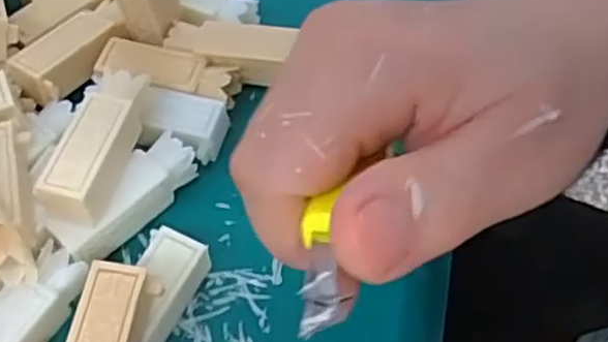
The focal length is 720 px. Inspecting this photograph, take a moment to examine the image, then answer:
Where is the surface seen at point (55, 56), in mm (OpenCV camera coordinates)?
(-109, -50, 306)

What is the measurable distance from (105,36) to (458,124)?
20.4 cm

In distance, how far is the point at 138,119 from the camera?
286mm

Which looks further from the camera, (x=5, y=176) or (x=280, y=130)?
(x=5, y=176)

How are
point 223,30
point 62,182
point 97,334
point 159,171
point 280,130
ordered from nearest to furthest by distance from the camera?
point 280,130
point 97,334
point 62,182
point 159,171
point 223,30

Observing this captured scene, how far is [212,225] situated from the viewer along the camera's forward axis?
0.961 feet

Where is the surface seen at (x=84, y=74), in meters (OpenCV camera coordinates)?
(-0.096, -0.042, 0.309)

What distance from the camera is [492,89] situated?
0.521ft

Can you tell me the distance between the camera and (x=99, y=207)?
0.274 metres

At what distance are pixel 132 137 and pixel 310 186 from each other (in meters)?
0.149

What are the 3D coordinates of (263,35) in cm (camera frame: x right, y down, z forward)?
(-1.8, -6.0, 31.4)

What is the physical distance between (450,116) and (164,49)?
187 mm

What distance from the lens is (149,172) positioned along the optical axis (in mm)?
281

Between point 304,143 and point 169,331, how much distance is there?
0.143 metres

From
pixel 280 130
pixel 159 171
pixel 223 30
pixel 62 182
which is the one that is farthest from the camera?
pixel 223 30

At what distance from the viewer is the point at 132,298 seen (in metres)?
0.238

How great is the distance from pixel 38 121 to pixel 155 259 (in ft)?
0.273

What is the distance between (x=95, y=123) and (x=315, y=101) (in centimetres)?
14.0

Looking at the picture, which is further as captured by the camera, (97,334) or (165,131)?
(165,131)

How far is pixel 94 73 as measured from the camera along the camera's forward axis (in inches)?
12.17

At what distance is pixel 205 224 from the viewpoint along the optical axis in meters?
0.293

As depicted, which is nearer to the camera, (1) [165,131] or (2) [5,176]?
(2) [5,176]

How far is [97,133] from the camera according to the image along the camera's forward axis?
266 millimetres
